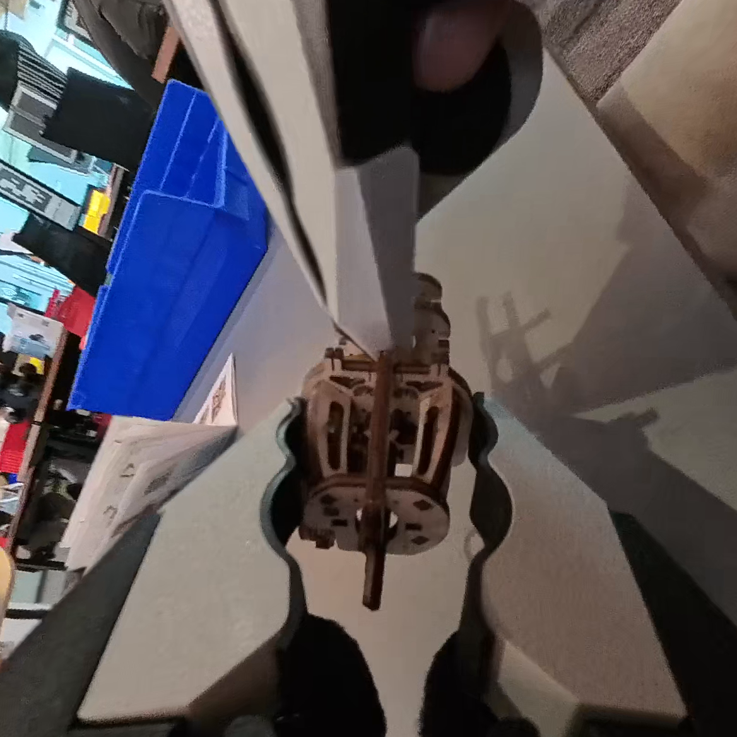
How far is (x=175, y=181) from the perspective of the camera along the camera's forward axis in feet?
2.037

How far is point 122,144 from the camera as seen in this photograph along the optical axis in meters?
2.115

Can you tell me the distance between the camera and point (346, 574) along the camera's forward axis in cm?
21.0

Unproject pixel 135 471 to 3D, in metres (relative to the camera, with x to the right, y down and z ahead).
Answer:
(-0.162, 0.077, 0.353)

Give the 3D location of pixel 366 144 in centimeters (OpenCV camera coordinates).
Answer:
(0.0, -3.4, 8.8)

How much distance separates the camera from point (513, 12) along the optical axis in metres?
0.109

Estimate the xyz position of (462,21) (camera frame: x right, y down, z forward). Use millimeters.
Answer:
(15, -53, 92)

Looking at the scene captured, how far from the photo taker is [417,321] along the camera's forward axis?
5.84 inches

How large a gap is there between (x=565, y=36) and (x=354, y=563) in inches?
58.35

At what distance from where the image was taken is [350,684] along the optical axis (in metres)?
0.179

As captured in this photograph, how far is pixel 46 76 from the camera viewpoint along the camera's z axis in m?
2.383

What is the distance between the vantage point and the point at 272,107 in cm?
9.9

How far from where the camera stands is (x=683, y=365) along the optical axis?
0.407 feet
